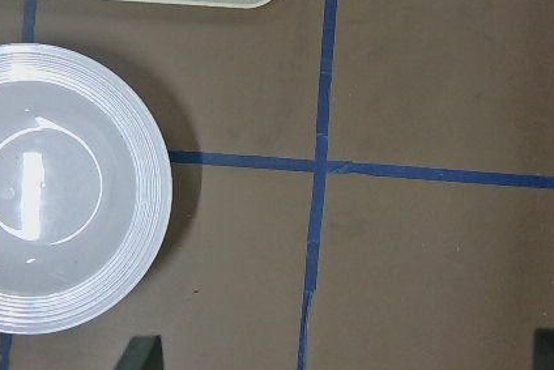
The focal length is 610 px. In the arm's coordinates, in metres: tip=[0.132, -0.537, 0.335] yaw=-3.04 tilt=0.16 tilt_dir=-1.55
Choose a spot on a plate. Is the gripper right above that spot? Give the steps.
Plate: at (28, 173)
Spot straight below the gripper: (311, 218)
Offset right in the image ≈ -0.229 m
Offset up in the image ≈ 0.043 m
Image right, in the arm's axes = (cos(yaw), sin(yaw)) = (cos(-3.04), sin(-3.04)) = (-0.995, -0.101)
Image up, in the arm's axes = (-sin(yaw), cos(yaw)) = (0.101, -0.995)
Move = offset right × image right + offset up × image up = -0.229 × (-0.995, -0.101) + 0.043 × (0.101, -0.995) = (0.232, -0.020) m
Goal = tip + move = (0.132, -0.537) + (0.232, -0.020) = (0.364, -0.557) m
Length of the move = √(0.232² + (-0.020)²) = 0.233 m
Lined up (within 0.02 m)? 0.233 ≥ 0.02, so no
